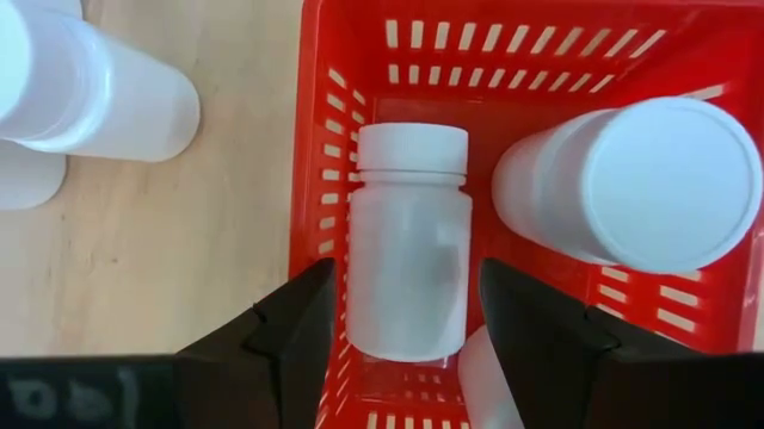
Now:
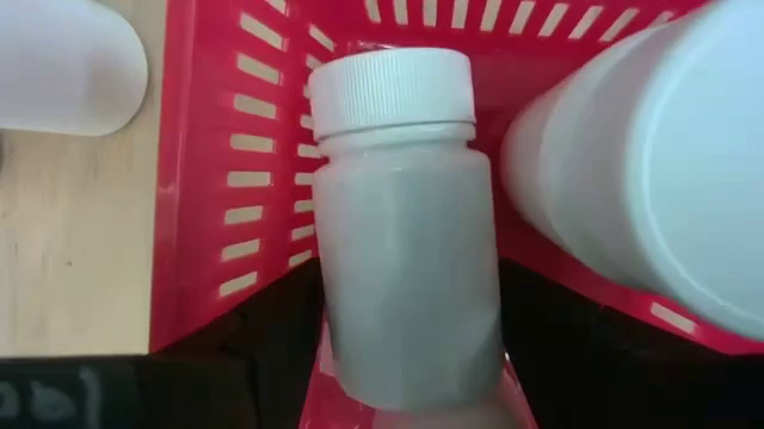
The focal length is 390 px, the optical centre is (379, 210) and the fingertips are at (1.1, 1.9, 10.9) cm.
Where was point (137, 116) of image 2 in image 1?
[189, 147]
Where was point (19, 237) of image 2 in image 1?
[73, 236]
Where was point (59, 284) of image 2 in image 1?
[103, 278]
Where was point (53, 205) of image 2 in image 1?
[107, 213]
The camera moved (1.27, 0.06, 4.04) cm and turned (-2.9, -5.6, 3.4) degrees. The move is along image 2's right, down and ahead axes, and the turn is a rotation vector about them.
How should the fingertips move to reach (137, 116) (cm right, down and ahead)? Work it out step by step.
Match in image 1: (189, 147)
Lens distortion: small
With the camera's turn undone = (189, 147) rotated by (2.9, 5.6, -3.4) degrees = (229, 140)
Parallax in x = 229 - 137 = 92 px
Pixels from centre = 229 - 379 = -150 px
Depth = (focal length * move right - pixels from centre * move ahead) / parallax = (390 * 1.27 - (-150) * 4.04) / 92 = (495.3 - (-606)) / 92 = 1101.3 / 92 = 12.0 cm
Right of the camera = (x - centre x) * depth / focal length = (137 - 379) * 12.0 / 390 = -7.4 cm
Down from the camera = (y - centre y) * depth / focal length = (116 - 210) * 12.0 / 390 = -2.9 cm
Offset = (right, down, depth) - fingertips = (-7.4, -2.9, 12.0) - (1.1, 1.9, 10.9) = (-8.5, -4.8, 1.1) cm
Between the fingers? no
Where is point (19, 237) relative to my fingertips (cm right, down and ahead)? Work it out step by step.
Match in image 1: (73, 236)
Lens distortion: small
With the camera's turn undone = (73, 236) rotated by (2.9, 5.6, -3.4) degrees = (132, 231)
Parallax in x = 132 - 19 = 113 px
Pixels from centre = 132 - 379 = -247 px
Depth = (focal length * move right - pixels from centre * move ahead) / parallax = (390 * 1.27 - (-247) * 4.04) / 113 = (495.3 - (-997.88)) / 113 = 1493.18 / 113 = 13.2 cm
Right of the camera: about -12.4 cm
Down from the camera: about 0.9 cm
Offset = (right, down, depth) - fingertips = (-12.4, 0.9, 13.2) - (1.1, 1.9, 10.9) = (-13.5, -1.0, 2.3) cm
Between the fingers? no
